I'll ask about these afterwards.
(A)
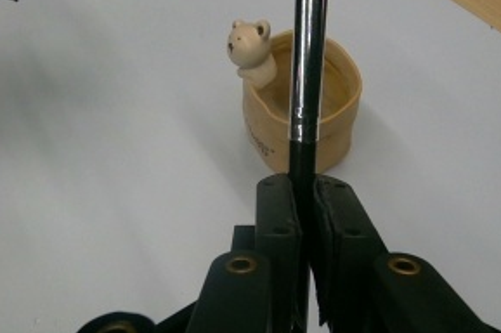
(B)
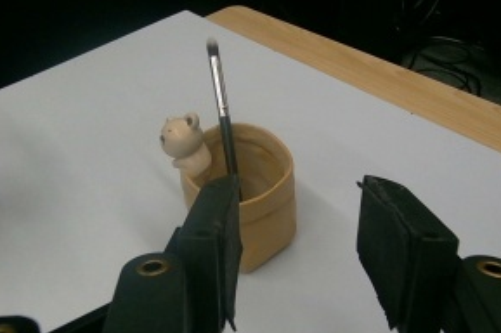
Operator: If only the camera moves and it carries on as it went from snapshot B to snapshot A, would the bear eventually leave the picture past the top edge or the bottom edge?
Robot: The top edge
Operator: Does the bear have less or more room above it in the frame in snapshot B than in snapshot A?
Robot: More
